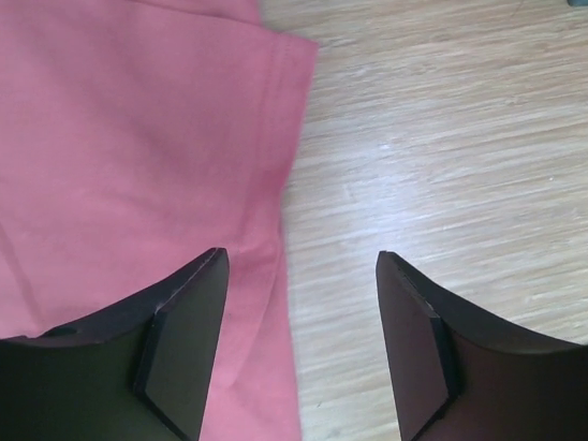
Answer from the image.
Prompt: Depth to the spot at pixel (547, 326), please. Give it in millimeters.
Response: The spot at pixel (547, 326) sits about 266 millimeters away.

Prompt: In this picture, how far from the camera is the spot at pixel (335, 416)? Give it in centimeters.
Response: 26.6 centimeters, roughly.

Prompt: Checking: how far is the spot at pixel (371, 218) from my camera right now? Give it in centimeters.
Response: Approximately 23.5 centimeters.

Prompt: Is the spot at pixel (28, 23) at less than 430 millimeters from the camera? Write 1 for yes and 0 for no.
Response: 1

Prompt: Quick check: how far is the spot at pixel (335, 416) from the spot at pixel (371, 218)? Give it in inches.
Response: Just about 5.1 inches.

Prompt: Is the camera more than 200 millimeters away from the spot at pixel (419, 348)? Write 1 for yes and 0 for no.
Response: 0

